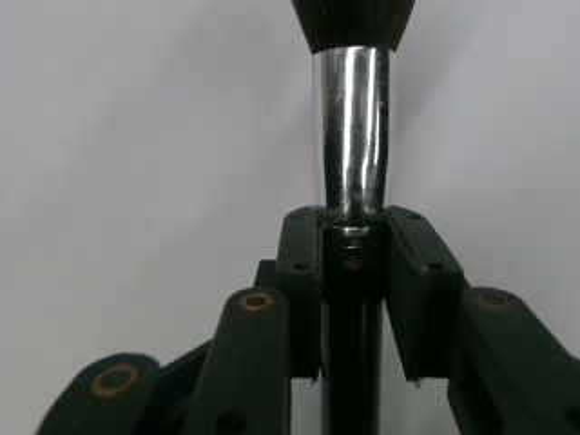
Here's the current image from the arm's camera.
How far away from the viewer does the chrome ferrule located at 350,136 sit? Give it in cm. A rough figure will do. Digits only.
8
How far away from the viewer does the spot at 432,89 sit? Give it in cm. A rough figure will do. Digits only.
14
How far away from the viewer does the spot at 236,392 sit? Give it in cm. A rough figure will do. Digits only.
5
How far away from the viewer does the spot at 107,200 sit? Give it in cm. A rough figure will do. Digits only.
15
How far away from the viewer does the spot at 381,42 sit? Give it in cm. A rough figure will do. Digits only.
7
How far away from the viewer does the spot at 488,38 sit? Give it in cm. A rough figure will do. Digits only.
14
